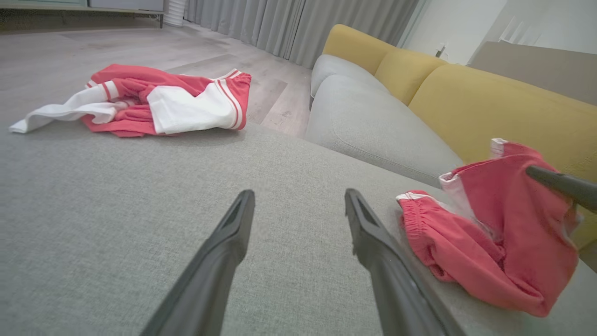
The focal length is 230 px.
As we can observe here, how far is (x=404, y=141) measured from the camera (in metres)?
0.70

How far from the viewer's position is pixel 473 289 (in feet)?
0.71

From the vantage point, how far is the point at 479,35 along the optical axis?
1.55 meters

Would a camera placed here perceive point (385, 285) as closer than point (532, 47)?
Yes

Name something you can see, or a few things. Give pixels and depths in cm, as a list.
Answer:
- garment (494,233): 25.2 cm

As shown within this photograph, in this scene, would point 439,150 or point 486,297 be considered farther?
point 439,150

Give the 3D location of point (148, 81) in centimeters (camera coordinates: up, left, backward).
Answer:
(13.7, 21.3, -31.5)

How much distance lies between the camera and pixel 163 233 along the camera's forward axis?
188 mm

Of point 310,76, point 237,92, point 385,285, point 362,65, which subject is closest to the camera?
point 385,285

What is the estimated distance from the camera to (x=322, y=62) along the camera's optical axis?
6.901 feet

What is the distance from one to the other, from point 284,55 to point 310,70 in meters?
0.49

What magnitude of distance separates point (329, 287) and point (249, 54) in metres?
3.13

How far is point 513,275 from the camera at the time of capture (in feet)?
0.74

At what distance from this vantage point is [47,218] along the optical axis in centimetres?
16.7

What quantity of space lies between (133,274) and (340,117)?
2.258ft

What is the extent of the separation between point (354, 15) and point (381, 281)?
3.82 metres

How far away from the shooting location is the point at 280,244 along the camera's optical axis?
214 mm

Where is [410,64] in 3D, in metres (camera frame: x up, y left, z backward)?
(0.874, -0.851, -1.717)
